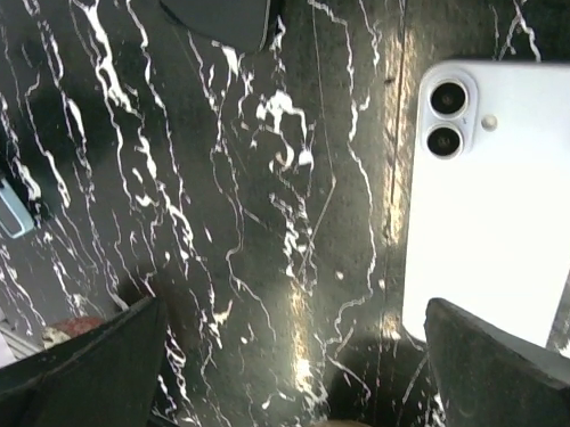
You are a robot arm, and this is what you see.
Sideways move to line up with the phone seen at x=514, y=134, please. 8.5 cm right.
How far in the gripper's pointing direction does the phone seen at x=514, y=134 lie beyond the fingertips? Roughly 6.1 cm ahead of the tips.
